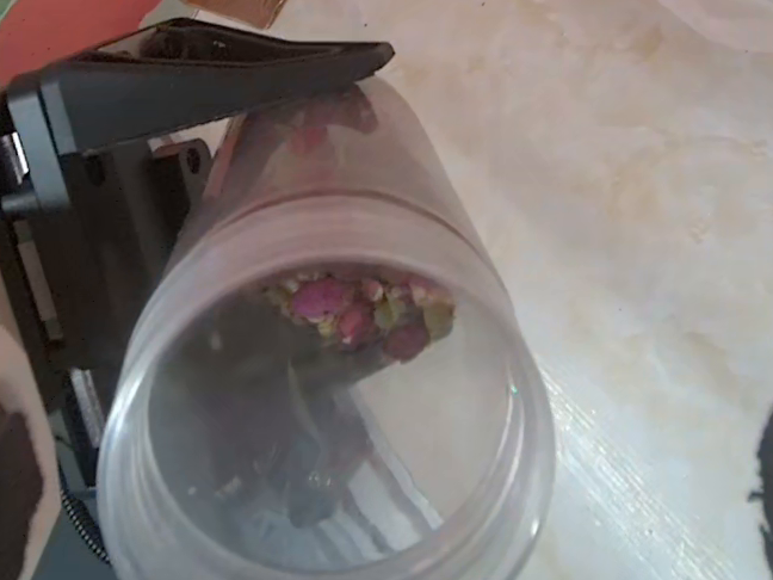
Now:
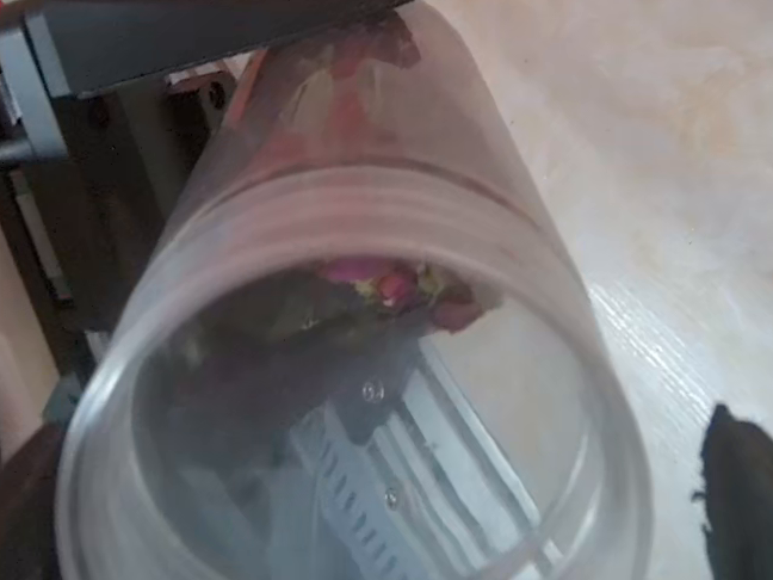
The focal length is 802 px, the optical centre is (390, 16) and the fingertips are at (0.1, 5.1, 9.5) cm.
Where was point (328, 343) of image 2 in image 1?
[289, 380]
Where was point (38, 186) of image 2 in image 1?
[40, 235]
